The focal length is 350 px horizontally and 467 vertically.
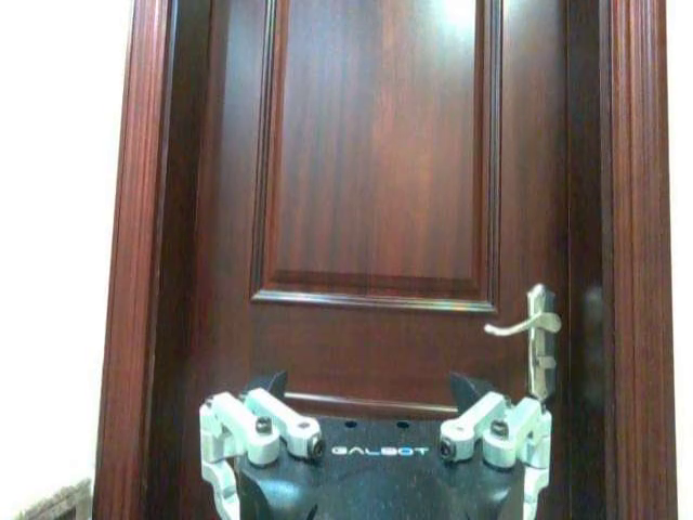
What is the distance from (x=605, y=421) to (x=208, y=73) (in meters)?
0.836

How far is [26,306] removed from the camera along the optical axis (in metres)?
0.617

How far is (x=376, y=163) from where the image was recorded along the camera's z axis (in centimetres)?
67.3

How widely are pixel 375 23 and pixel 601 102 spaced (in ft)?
1.351

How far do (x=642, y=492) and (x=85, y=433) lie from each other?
84.3cm

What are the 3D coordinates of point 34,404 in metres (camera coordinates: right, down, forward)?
(-0.535, 0.178, 0.586)

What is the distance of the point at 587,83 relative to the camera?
583mm

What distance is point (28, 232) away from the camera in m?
0.630

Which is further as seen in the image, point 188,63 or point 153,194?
point 188,63

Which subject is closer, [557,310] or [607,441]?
[607,441]

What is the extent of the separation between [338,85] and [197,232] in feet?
1.156

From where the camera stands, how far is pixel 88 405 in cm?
57.9

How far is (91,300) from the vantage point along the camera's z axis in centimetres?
60.5

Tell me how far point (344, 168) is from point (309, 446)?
58.1 cm

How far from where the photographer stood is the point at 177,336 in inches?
25.08

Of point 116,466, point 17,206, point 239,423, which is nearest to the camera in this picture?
point 239,423

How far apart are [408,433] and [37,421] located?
2.372 ft

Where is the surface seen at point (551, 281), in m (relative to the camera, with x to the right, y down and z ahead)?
(0.353, 0.023, 0.621)

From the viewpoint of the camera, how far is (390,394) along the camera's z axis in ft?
2.093

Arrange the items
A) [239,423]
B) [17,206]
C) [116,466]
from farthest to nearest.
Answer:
[17,206], [116,466], [239,423]

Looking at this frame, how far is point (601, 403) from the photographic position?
0.518 meters

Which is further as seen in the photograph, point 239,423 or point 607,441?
point 607,441

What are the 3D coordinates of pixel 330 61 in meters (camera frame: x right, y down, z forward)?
(-0.043, -0.303, 0.699)
